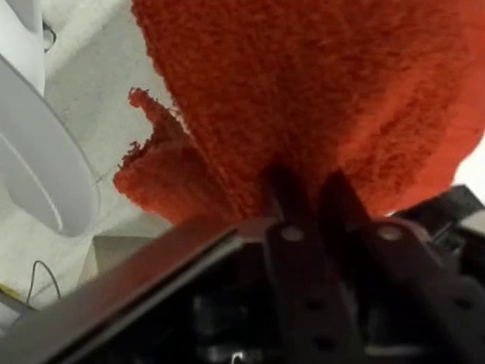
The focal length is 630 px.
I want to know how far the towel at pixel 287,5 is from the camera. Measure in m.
About 0.170 meters.

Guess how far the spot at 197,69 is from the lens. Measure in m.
About 0.173 meters.

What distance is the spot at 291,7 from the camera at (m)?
About 0.170 meters.

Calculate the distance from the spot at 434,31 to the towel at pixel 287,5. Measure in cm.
About 3.8 centimeters.

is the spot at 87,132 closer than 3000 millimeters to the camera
Yes.

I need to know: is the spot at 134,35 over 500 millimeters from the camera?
Yes.

